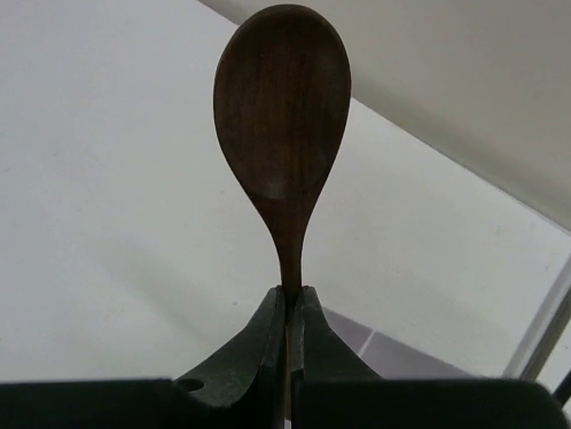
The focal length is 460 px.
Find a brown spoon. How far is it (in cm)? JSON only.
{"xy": [283, 78], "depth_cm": 10.4}
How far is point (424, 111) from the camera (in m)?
0.374
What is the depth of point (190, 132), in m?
0.358
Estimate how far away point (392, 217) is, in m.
0.343
